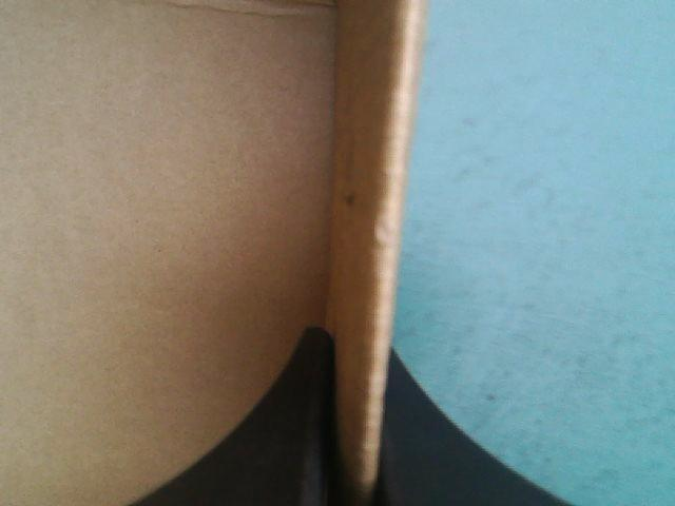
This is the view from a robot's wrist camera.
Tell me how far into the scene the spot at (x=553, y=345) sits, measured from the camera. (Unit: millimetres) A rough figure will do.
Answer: I'd estimate 179mm.
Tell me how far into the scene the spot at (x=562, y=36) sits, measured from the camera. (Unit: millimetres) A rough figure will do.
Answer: I'd estimate 174mm.
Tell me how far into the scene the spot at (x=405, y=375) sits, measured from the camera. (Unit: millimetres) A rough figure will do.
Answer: I'd estimate 96mm.
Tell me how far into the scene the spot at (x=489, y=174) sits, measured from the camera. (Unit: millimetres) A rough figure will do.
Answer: I'd estimate 175mm.
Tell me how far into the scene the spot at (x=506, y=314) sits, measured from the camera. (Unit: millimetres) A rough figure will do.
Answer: I'd estimate 177mm.
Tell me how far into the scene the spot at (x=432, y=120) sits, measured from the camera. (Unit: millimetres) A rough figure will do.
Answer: I'd estimate 172mm.
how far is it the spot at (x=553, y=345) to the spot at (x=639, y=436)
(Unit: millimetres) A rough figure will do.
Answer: Just about 46mm.
